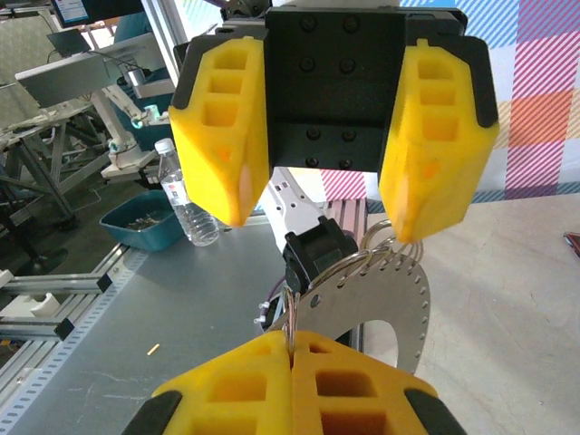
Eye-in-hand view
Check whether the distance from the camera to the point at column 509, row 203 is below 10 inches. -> No.
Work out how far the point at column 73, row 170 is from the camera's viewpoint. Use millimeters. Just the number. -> 3630
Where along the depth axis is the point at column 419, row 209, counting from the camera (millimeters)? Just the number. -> 87
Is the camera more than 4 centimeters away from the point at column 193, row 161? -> Yes.
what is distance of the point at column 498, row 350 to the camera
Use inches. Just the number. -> 16.0
